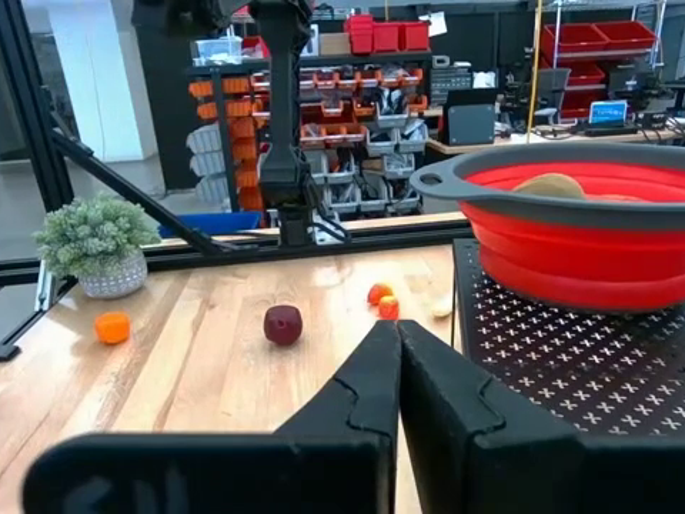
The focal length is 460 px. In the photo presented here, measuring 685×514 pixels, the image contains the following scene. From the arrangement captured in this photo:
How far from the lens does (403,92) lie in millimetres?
2338

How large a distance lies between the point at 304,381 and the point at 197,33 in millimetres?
388

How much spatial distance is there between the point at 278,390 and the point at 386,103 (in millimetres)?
2108

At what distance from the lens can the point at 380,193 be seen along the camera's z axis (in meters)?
2.508

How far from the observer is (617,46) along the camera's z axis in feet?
14.662

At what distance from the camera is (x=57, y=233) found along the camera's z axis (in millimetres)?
620

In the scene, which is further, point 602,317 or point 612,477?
point 602,317

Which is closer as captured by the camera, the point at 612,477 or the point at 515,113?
the point at 612,477

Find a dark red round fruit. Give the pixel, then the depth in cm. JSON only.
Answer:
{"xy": [283, 324], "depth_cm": 52.1}

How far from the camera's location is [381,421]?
6.0 cm

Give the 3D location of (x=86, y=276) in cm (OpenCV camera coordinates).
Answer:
(-35.5, 2.7, 63.9)

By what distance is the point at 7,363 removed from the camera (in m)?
0.535

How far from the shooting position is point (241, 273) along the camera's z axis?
0.747 metres

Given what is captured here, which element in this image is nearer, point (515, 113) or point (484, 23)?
point (515, 113)

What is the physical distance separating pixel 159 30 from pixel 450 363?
0.505 m

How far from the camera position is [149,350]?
0.545 metres

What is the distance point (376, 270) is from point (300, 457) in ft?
2.274

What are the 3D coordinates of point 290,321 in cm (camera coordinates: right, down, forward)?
(-5.9, 7.4, 52.3)
